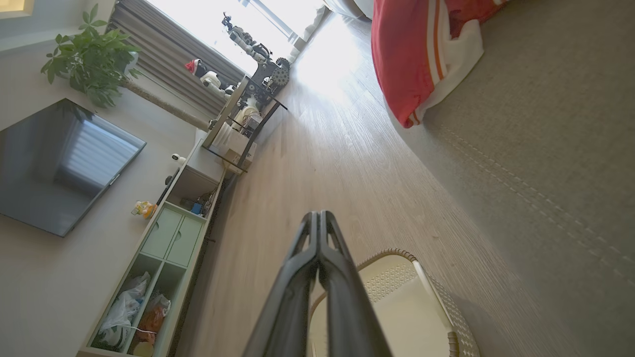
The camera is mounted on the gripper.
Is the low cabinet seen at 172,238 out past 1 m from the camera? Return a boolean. true
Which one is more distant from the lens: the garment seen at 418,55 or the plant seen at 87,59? plant
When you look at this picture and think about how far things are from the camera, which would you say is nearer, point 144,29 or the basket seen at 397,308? basket seen at 397,308
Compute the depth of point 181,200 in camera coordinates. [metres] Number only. 2.34
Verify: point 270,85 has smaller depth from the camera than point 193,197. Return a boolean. false
